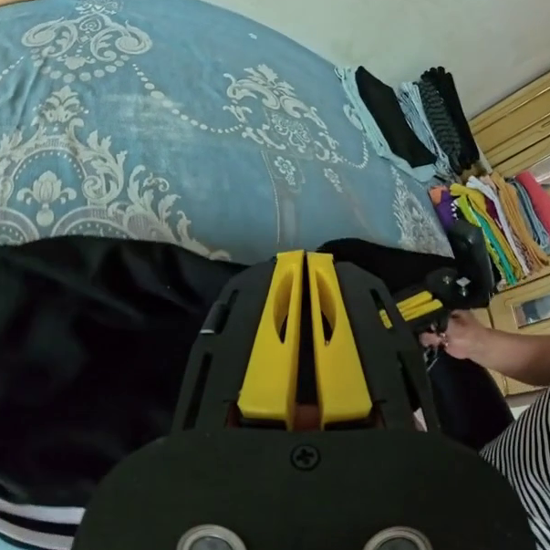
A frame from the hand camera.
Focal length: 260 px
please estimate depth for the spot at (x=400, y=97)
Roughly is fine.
1.05 metres

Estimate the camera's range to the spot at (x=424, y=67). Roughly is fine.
0.98 metres

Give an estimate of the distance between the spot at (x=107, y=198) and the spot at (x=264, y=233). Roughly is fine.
0.25 metres

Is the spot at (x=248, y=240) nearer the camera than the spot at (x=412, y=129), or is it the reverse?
The spot at (x=248, y=240)

